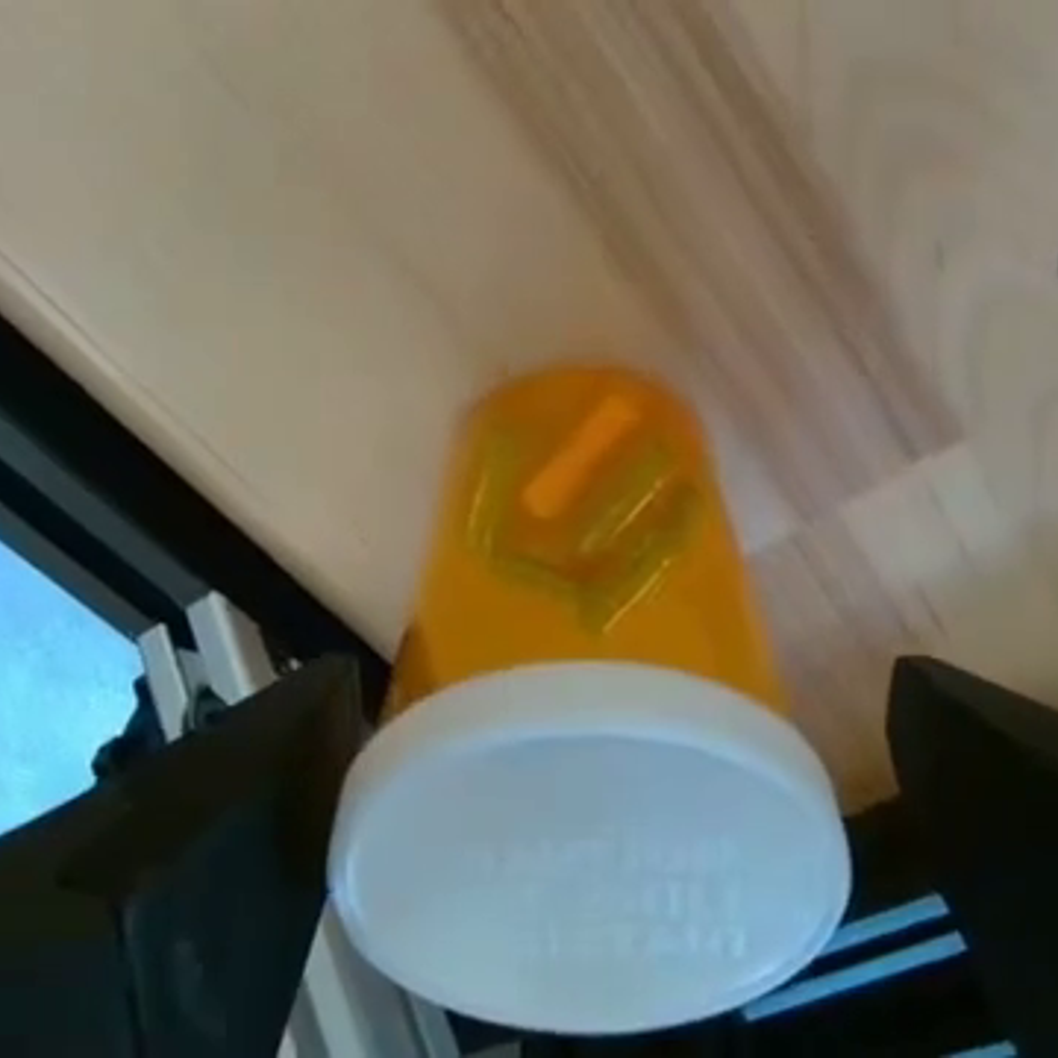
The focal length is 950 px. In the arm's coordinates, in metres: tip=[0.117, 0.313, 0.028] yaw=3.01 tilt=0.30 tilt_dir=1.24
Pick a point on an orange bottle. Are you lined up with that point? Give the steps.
Orange bottle: at (586, 530)
Where the gripper would land: (645, 684)
Gap right in the picture ≈ -0.008 m
Gap up in the picture ≈ 0.011 m
Picture right, in the arm's axes = (cos(yaw), sin(yaw)) = (cos(3.01), sin(3.01)) = (-0.991, 0.131)
Picture up, in the arm's axes = (-sin(yaw), cos(yaw)) = (-0.131, -0.991)
Move = gap right × picture right + gap up × picture up = -0.008 × (-0.991, 0.131) + 0.011 × (-0.131, -0.991) = (0.006, -0.012) m
Goal = tip + move = (0.117, 0.313) + (0.006, -0.012) = (0.123, 0.301) m
Length of the move = √(0.006² + (-0.012)²) = 0.013 m
Lined up (within 0.02 m)? 0.013 < 0.02, so yes
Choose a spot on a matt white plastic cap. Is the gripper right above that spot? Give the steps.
Matt white plastic cap: at (592, 856)
Where the gripper would land: (645, 684)
Gap right in the picture ≈ -0.006 m
Gap up in the picture ≈ 0.013 m, after correcting for the viewing angle (in raw pixels, the point is below the landing spot)
Picture right, in the arm's axes = (cos(yaw), sin(yaw)) = (cos(3.01), sin(3.01)) = (-0.991, 0.131)
Picture up, in the arm's axes = (-sin(yaw), cos(yaw)) = (-0.131, -0.991)
Move = gap right × picture right + gap up × picture up = -0.006 × (-0.991, 0.131) + 0.013 × (-0.131, -0.991) = (0.004, -0.014) m
Goal = tip + move = (0.117, 0.313) + (0.004, -0.014) = (0.121, 0.299) m
Length of the move = √(0.004² + (-0.014)²) = 0.015 m
Lined up (within 0.02 m)? 0.015 < 0.02, so yes
